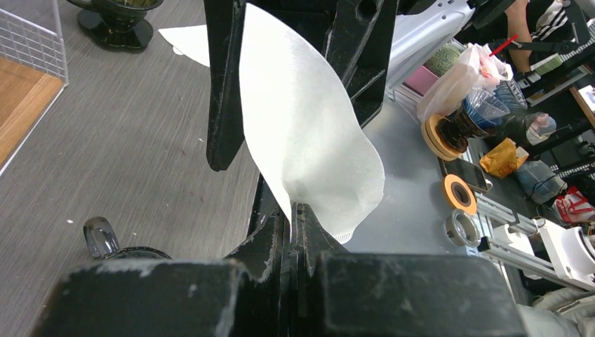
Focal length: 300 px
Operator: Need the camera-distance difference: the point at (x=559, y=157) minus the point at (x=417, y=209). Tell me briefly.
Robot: Roughly 102 inches.
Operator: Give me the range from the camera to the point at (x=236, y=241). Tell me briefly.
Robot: 16 inches from the camera.
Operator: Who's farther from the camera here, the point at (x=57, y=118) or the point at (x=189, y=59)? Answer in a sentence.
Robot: The point at (x=189, y=59) is the farther one.
